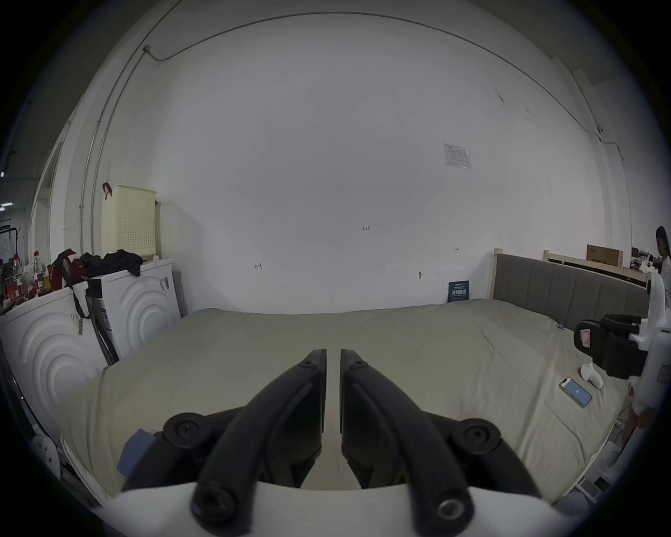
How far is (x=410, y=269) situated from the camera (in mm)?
1142

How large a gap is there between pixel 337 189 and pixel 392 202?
0.327 m

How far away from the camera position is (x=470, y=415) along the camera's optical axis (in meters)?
0.320

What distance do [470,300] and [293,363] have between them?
3.764ft

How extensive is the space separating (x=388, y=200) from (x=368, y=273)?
0.442 metres

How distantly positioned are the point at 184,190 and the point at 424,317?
1.681 metres

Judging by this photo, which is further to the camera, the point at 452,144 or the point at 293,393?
the point at 452,144

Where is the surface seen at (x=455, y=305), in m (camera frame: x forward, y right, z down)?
(1.053, 0.729, 0.219)

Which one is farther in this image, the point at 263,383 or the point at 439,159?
the point at 439,159

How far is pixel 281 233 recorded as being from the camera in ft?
3.586

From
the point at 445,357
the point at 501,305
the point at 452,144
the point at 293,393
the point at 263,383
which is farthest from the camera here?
the point at 452,144

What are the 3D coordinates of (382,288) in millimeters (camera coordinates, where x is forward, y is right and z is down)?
(1154, 274, 112)

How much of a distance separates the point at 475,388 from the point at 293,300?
1.000m

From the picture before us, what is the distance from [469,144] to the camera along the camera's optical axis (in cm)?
101.7

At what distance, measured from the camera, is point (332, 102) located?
3.163ft

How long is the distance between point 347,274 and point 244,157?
96.0 centimetres

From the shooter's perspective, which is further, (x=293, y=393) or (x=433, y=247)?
(x=433, y=247)

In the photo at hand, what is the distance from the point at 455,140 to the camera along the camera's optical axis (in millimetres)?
1014

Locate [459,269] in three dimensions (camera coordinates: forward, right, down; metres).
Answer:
(1.153, 0.818, 0.000)

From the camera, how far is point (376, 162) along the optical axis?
40.94 inches

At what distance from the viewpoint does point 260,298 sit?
1.145 meters

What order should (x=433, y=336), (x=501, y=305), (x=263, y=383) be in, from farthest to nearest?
(x=501, y=305)
(x=433, y=336)
(x=263, y=383)

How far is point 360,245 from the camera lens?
111.4 cm
